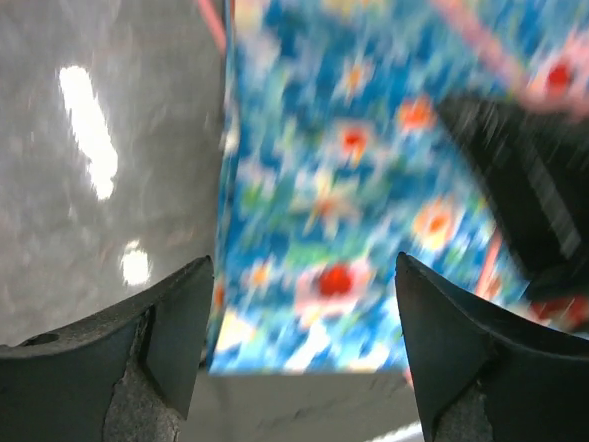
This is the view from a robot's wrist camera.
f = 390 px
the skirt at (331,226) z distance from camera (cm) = 21.8
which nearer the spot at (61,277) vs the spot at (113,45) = spot at (113,45)
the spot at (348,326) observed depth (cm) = 23.4
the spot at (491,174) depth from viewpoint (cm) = 14.8
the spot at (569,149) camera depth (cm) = 12.3
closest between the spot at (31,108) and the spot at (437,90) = spot at (31,108)
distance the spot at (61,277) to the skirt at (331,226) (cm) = 14.0
